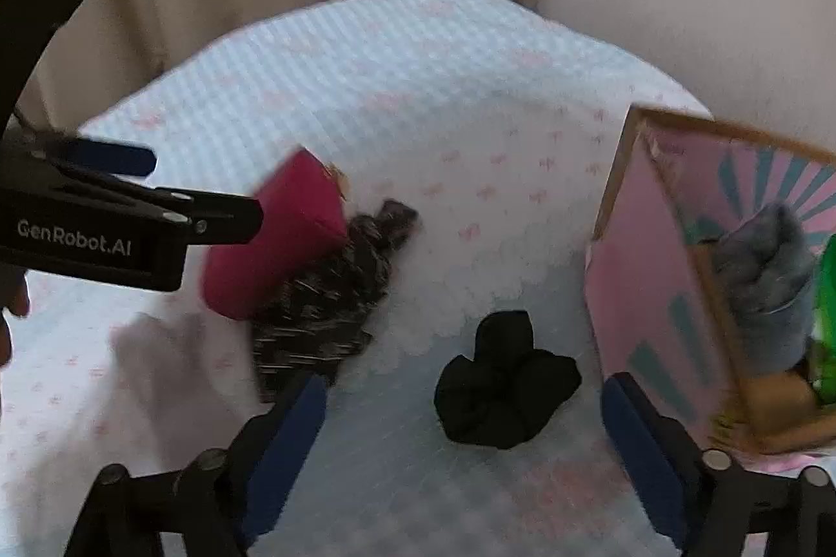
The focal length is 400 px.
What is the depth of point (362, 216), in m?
0.225
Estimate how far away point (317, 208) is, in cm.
18.5
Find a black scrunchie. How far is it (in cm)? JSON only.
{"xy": [500, 397], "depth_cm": 15.5}
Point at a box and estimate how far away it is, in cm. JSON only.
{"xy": [687, 179], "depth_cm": 18.8}
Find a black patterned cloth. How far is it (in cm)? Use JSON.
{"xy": [311, 327], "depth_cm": 18.3}
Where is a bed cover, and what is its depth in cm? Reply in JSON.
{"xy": [415, 548], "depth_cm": 13.7}
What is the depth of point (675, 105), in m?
0.350
